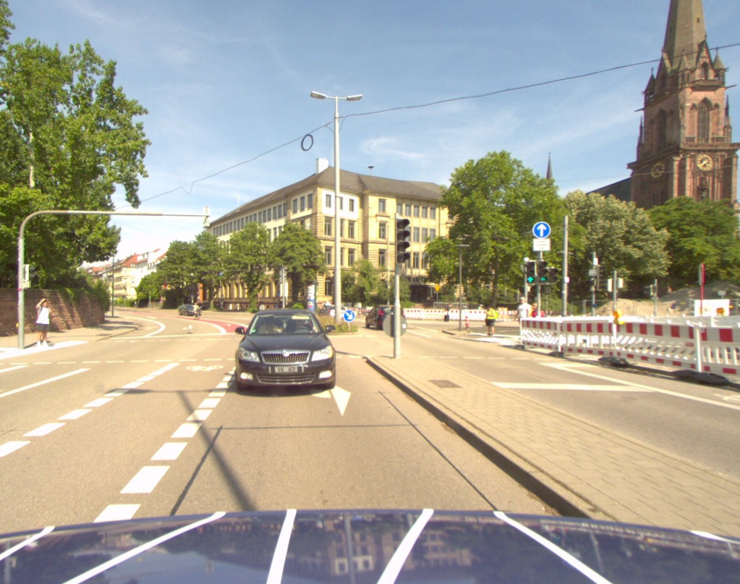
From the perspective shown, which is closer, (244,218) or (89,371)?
(89,371)

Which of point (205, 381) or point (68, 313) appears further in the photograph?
point (68, 313)

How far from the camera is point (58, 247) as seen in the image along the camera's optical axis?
19.3 metres

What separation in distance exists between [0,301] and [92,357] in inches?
370

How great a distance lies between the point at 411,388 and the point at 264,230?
5754 cm

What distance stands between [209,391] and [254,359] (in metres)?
1.69

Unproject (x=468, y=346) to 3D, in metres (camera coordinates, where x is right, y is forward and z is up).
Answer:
(3.64, 16.87, -2.17)

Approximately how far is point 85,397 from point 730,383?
13.6 m

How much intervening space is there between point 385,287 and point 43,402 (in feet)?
158

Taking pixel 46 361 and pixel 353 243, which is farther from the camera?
pixel 353 243

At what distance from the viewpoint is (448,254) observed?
5517 centimetres

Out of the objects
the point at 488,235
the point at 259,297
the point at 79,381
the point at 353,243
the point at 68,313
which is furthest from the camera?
the point at 259,297

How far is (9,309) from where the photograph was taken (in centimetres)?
1655

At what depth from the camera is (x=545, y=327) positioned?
47.3ft

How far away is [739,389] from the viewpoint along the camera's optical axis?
992cm

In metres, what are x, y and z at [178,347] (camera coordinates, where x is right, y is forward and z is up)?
(-7.78, 15.01, -2.22)

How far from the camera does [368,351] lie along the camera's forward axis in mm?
13862

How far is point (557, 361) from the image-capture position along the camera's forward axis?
13015 mm

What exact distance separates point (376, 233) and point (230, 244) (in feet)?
95.4

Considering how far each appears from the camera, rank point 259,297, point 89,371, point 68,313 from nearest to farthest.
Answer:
point 89,371
point 68,313
point 259,297

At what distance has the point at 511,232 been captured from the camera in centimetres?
5088

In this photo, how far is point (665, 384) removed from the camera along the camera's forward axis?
383 inches

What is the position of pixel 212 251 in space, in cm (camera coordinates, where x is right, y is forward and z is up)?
(-3004, 7204, 758)
